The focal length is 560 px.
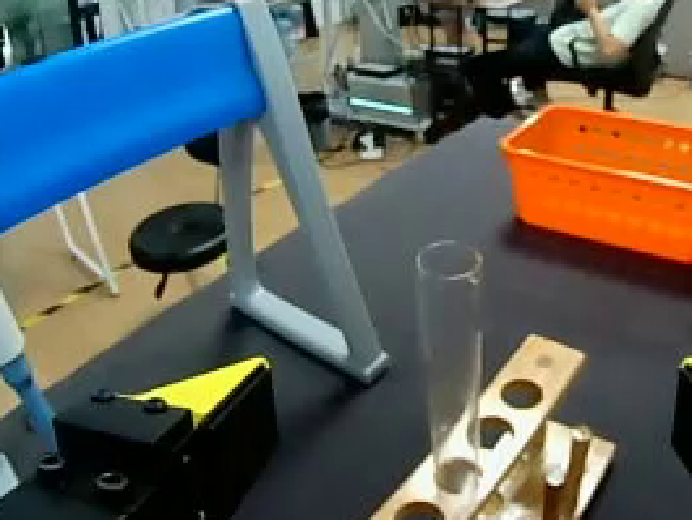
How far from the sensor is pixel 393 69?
2.709 meters

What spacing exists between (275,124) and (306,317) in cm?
18.5

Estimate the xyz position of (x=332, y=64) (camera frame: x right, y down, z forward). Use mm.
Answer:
(-135, -1517, 4167)

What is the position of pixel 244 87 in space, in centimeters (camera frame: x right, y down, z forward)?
(-6.4, -10.1, 32.0)

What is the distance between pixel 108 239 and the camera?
2.302 m

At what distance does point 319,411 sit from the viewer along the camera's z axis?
1.297ft

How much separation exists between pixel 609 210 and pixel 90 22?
5.865 meters

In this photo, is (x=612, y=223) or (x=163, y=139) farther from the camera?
(x=612, y=223)

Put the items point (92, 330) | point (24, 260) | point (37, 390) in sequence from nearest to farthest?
point (37, 390), point (92, 330), point (24, 260)

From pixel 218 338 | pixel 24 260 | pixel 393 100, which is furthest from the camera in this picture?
pixel 393 100

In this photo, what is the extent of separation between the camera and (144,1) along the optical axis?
3.956 metres

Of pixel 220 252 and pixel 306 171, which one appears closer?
pixel 306 171

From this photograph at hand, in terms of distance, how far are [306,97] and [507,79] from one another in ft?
3.368

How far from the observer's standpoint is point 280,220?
222.6 centimetres

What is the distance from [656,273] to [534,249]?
123 millimetres

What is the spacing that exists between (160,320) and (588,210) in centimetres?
42.2

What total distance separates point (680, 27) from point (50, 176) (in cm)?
393.5

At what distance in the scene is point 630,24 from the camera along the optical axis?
6.148 ft

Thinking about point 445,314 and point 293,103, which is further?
point 293,103

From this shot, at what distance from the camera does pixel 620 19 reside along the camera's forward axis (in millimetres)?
1902

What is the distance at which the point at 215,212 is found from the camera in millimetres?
1542

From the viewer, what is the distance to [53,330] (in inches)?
70.15

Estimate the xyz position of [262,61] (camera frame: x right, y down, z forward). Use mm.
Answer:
(-54, -118, 322)
